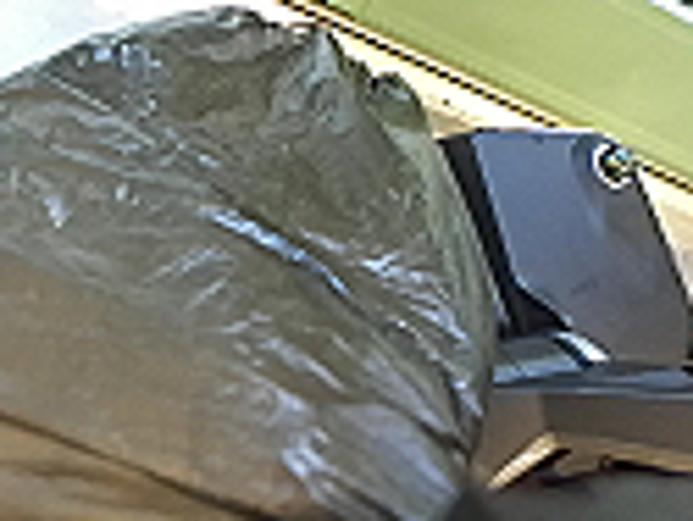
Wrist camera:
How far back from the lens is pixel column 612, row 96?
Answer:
roughly 35.4 inches
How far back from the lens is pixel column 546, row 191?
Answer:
roughly 23.6 inches
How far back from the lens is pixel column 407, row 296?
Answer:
roughly 5.9 inches
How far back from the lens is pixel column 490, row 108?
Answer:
roughly 35.8 inches
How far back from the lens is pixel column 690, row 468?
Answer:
roughly 8.8 inches
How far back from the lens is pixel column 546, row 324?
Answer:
roughly 21.1 inches
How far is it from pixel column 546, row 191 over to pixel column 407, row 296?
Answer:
roughly 19.9 inches
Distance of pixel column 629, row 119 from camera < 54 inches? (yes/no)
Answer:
yes
